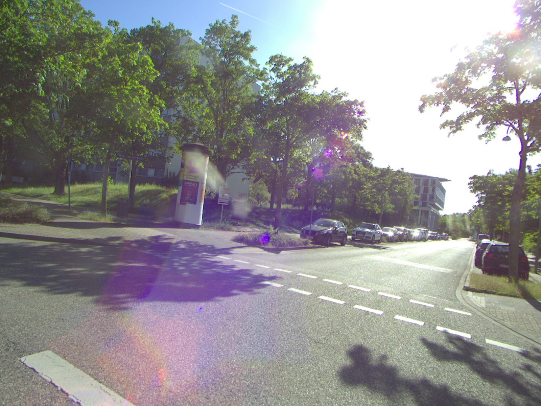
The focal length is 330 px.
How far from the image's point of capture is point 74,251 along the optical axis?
328 inches

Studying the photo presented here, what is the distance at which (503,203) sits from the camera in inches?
1102

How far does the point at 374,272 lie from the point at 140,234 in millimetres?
8448

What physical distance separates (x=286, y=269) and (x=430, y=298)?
378 centimetres

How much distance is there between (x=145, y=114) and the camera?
13.3 meters

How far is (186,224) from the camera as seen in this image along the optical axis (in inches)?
661

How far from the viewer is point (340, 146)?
578 inches

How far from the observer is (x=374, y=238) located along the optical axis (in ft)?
92.6

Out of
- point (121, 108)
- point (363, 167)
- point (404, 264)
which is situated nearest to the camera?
point (121, 108)

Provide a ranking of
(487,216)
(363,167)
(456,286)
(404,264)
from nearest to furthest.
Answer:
(456,286), (404,264), (487,216), (363,167)

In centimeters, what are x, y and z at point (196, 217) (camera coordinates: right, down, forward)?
(-374, 72, 1699)

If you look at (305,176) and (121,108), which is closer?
(121,108)

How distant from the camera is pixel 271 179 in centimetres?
3625

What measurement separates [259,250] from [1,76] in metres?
9.84

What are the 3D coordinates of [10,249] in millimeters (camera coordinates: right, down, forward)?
(-5792, 1000, 7595)

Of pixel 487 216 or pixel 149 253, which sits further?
pixel 487 216

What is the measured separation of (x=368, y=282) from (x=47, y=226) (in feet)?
34.1

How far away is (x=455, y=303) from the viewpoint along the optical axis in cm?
764

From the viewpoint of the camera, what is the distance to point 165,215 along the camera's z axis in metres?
22.1

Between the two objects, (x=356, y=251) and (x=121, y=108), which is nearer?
(x=121, y=108)

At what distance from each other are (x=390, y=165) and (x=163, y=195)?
21685mm

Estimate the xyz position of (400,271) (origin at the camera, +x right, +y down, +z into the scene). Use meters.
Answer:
(4.82, 2.45, 12.14)

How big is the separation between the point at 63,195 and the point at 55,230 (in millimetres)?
18748
